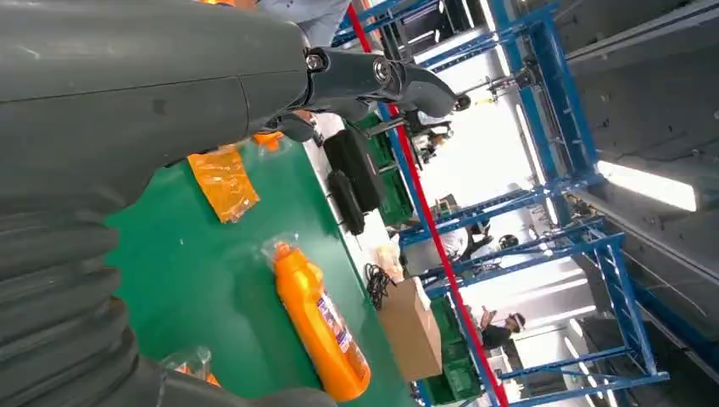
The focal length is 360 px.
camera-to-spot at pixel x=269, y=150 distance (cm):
73
